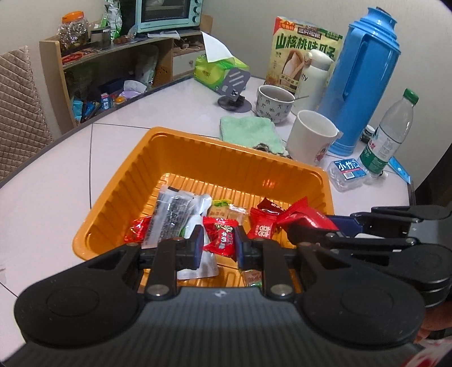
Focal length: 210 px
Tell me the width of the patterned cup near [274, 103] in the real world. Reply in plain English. Probably around 82mm.
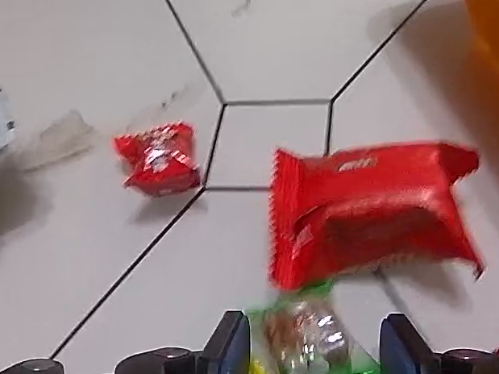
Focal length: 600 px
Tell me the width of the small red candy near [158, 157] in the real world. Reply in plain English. Probably around 26mm.
